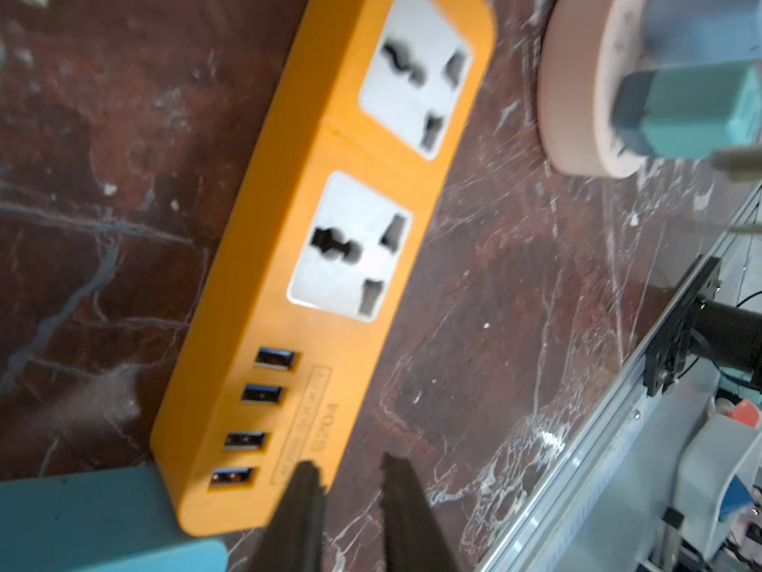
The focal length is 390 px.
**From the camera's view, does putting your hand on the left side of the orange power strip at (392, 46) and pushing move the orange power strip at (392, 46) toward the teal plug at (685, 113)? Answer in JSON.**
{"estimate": "yes"}

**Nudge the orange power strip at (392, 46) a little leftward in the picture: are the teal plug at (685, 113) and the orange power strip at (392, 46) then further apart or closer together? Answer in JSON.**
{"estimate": "further apart"}

